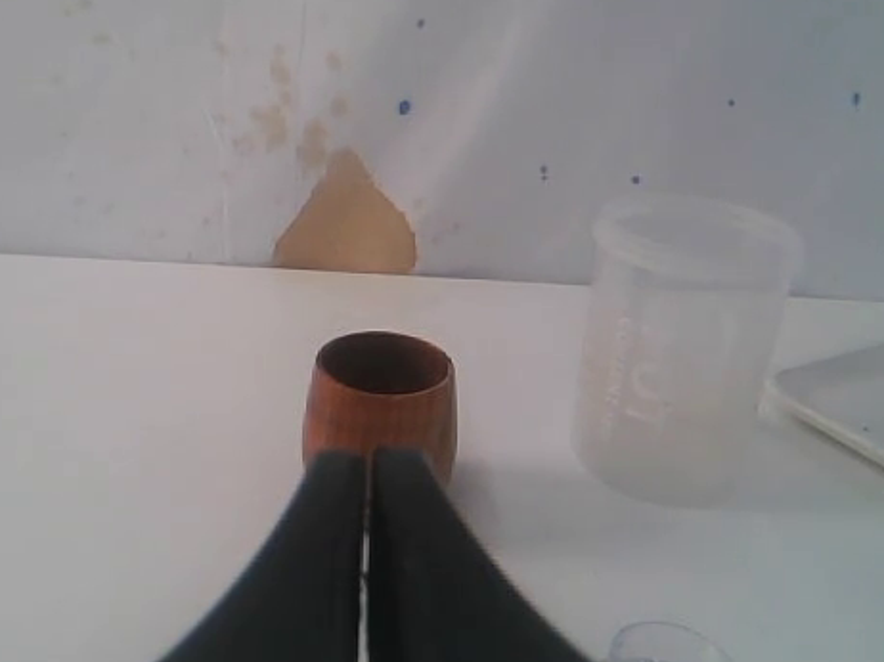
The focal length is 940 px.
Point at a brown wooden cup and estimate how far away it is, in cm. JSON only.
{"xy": [383, 400], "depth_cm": 41.7}
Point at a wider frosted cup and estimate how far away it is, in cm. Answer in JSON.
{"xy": [685, 339], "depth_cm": 45.2}
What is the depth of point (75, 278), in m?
0.722
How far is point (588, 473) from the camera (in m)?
0.510
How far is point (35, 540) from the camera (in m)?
0.428
